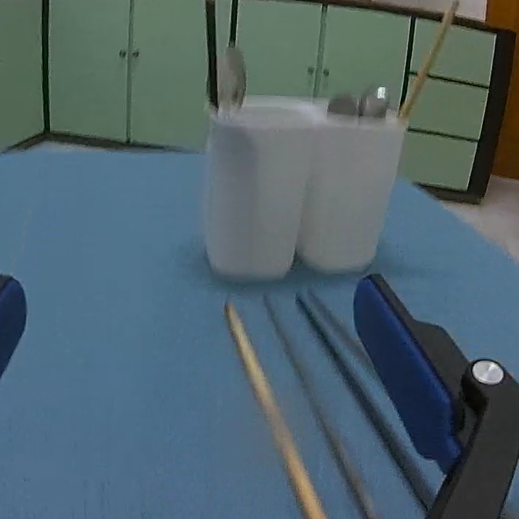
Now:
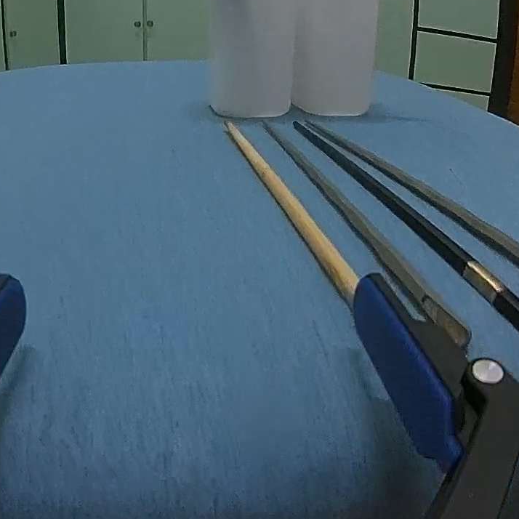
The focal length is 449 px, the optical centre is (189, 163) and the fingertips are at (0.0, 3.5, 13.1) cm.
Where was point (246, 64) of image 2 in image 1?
[248, 226]
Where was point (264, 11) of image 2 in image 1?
[273, 169]
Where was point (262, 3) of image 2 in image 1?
[271, 161]
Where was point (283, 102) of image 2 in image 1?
[285, 260]
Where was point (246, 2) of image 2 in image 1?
[252, 160]
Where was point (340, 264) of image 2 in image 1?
out of view
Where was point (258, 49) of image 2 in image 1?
[262, 210]
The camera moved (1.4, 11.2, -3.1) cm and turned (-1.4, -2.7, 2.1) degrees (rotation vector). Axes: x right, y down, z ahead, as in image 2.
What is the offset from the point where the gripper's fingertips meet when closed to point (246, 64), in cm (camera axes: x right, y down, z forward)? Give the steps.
Match in image 1: (248, 226)
Lens distortion: small
With the camera's turn undone = (248, 226) rotated by (1.4, 2.7, -2.1) degrees = (272, 213)
Disparity in y = 213 - 64 = 149 px
Pixels from centre = 213 - 163 = 50 px
Depth = (focal length * move down - pixels from centre * move ahead) / disparity = (449 * 11.2 - 50 * (-3.1)) / 149 = (5028.8 - (-155)) / 149 = 5183.8 / 149 = 34.8 cm
Right of the camera ≈ 4.5 cm
Down from the camera ≈ -7.9 cm
From the fingertips = (right, down, depth) - fingertips = (4.5, -7.9, 34.8) - (0.0, 3.5, 13.1) = (4.5, -11.4, 21.7) cm
Would the fingertips close on that exact spot? no
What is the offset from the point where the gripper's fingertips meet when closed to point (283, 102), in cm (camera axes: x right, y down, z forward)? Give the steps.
Match in image 1: (285, 260)
Lens distortion: small
With the camera's turn undone = (285, 260) rotated by (1.4, 2.7, -2.1) degrees = (310, 246)
Disparity in y = 246 - 102 = 144 px
Pixels from centre = 246 - 163 = 83 px
Depth = (focal length * move down - pixels from centre * move ahead) / disparity = (449 * 11.2 - 83 * (-3.1)) / 144 = (5028.8 - (-257.3)) / 144 = 5286.1 / 144 = 36.7 cm
Right of the camera ≈ 7.8 cm
Down from the camera ≈ -5.1 cm
From the fingertips = (right, down, depth) - fingertips = (7.8, -5.1, 36.7) - (0.0, 3.5, 13.1) = (7.8, -8.6, 23.6) cm
Would the fingertips close on that exact spot? no
